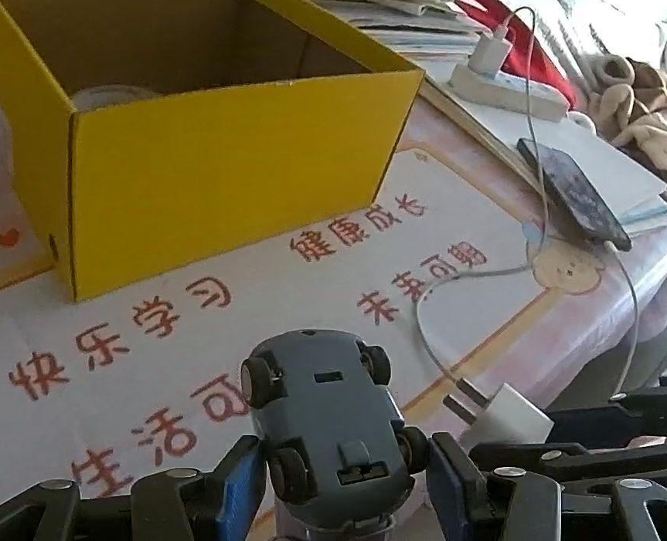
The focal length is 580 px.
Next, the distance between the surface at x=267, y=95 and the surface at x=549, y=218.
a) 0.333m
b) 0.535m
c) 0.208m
a)
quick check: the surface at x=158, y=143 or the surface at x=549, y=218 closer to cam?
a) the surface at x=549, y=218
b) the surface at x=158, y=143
b)
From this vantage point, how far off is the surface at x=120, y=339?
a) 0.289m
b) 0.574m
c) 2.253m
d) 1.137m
a)
